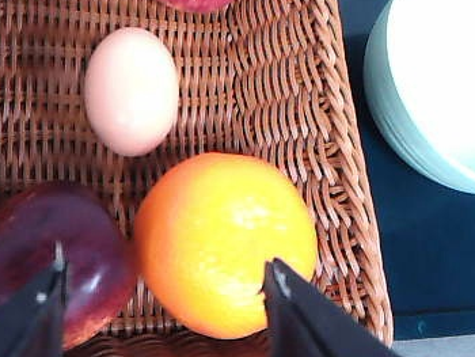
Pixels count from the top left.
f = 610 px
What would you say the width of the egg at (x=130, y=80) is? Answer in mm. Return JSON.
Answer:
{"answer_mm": 42}
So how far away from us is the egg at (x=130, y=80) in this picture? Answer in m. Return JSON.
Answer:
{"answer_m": 0.270}
